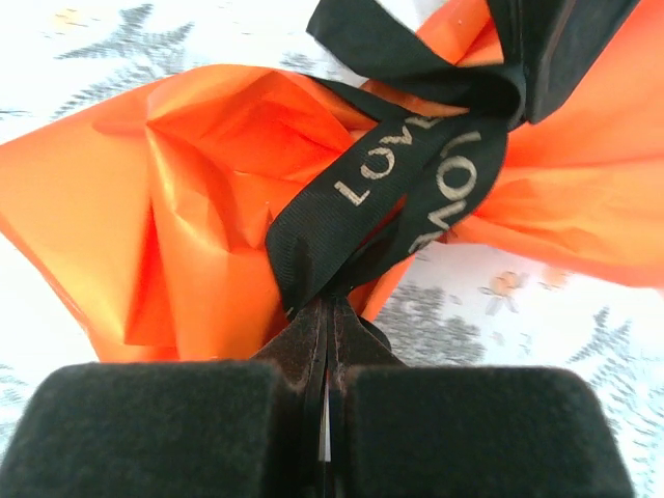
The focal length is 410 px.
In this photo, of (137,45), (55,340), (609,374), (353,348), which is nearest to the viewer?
(353,348)

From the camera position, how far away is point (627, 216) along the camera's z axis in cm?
17.5

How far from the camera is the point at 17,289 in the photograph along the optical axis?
156mm

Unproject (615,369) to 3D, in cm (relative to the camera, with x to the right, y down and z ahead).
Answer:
(16.3, 7.1, 23.3)

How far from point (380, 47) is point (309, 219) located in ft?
0.230

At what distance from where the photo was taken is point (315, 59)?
204 millimetres

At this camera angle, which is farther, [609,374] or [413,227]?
[609,374]

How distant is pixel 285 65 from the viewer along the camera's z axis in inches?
7.85

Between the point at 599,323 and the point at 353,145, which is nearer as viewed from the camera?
the point at 353,145

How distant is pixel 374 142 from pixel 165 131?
0.062 m

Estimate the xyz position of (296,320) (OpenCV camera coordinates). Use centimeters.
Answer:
(-1.0, 2.0, 11.0)

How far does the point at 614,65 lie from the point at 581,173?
62 mm

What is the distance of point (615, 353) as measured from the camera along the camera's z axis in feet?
0.771

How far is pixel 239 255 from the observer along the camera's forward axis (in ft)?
0.378

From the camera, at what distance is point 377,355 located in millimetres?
87

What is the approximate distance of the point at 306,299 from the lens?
0.396 ft

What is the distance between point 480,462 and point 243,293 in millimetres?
94

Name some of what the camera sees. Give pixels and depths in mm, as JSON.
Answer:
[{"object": "ribbon", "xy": [415, 176], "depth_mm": 122}]
